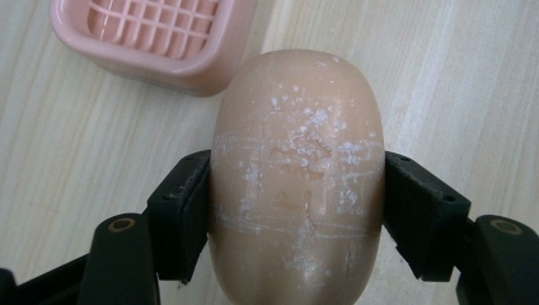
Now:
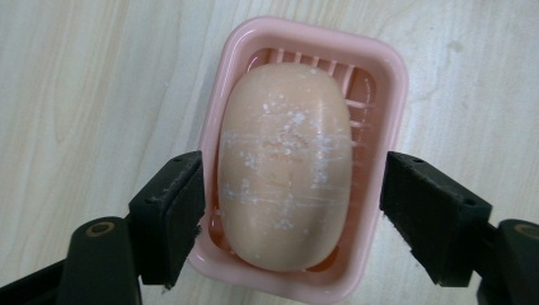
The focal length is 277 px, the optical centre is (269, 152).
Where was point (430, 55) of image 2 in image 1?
out of view
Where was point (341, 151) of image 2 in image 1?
moved
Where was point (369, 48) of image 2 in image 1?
out of view
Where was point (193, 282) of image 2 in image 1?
[86, 98]
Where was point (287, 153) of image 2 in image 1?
moved
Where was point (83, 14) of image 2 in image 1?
out of view
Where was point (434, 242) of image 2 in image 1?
on the gripper
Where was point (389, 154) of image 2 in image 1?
on the gripper
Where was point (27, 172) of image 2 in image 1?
out of view
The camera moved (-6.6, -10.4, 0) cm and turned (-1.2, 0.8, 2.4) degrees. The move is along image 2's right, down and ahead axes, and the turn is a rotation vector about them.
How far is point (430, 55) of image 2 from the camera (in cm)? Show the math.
In image 1: out of view, so can't triangulate
Depth: about 15.3 cm
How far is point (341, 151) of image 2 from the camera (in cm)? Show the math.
In image 1: it moved, so can't triangulate
Depth: about 11.2 cm
